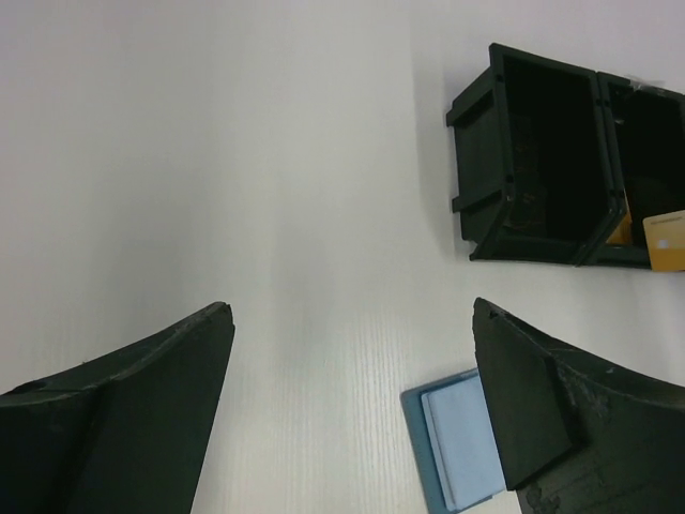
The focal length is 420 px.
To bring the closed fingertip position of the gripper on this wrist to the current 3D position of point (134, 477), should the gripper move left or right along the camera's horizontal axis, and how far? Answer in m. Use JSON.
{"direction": "left", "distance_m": 0.044}

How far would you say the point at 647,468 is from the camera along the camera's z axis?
61mm

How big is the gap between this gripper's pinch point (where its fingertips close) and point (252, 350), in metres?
0.18

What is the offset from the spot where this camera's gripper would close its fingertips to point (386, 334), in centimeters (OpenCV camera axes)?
(3.1, 4.5, 20.0)

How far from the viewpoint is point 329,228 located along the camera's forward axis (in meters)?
0.35

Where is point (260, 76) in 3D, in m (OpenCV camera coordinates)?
(-0.075, -0.155, 0.356)

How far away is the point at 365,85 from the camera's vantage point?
15.32 inches

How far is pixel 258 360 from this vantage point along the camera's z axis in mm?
311

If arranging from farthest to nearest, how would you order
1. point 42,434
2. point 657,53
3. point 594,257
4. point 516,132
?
1. point 657,53
2. point 516,132
3. point 594,257
4. point 42,434

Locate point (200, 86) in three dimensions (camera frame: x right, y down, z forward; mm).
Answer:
(-119, -139, 337)

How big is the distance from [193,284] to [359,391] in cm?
15.2

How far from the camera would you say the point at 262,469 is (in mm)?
298

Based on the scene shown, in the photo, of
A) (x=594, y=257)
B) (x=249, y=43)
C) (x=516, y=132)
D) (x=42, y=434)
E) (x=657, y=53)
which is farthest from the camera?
(x=657, y=53)

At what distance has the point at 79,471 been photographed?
67mm

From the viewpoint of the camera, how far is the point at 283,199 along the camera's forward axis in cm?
34.1

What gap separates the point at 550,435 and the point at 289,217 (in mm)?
276

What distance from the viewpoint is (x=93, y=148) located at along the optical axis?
0.30m

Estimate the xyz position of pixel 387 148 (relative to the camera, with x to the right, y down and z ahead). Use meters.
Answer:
(0.037, -0.100, 0.384)

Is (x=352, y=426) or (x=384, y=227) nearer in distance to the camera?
(x=352, y=426)

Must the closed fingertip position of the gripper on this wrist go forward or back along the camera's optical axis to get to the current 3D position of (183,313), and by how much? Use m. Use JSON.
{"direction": "forward", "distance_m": 0.151}

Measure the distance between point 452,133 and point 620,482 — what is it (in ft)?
1.26

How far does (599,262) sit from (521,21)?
0.962ft

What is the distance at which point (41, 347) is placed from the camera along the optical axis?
0.27 m

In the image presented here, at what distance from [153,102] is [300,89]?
0.396ft

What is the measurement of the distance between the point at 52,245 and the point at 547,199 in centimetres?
42.8

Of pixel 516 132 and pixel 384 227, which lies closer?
pixel 384 227

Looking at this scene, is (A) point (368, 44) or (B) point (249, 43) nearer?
(B) point (249, 43)
